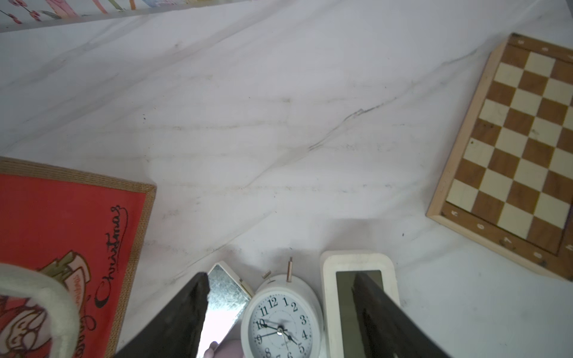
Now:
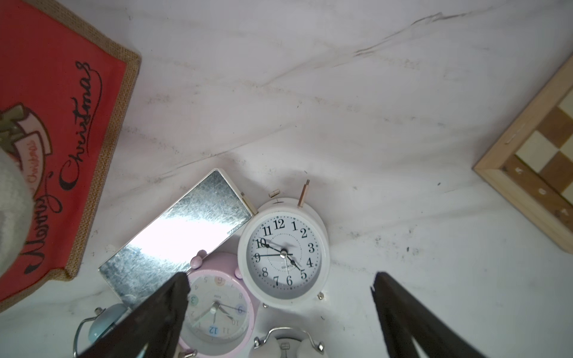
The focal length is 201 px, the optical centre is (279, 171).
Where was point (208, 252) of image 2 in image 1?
[218, 343]
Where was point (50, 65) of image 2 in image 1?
[97, 217]
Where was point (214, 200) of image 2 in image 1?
[218, 291]
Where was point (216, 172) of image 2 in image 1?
[217, 266]
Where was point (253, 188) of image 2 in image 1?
[250, 271]
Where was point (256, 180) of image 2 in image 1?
[252, 264]
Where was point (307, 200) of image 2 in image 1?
[295, 274]
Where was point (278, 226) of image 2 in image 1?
[273, 305]
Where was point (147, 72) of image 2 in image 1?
[161, 196]
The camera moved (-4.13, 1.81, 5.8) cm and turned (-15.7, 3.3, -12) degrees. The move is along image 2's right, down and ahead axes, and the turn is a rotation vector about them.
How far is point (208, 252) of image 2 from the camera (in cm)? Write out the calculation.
Match in image 1: (218, 343)
Lens distortion: small, but non-square pixels can throw off triangulation
Depth by eye ≈ 20.3 cm
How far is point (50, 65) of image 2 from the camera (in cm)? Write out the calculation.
Match in image 1: (97, 217)
Lens distortion: small, but non-square pixels can throw off triangulation
Depth by eye ≈ 15.1 cm
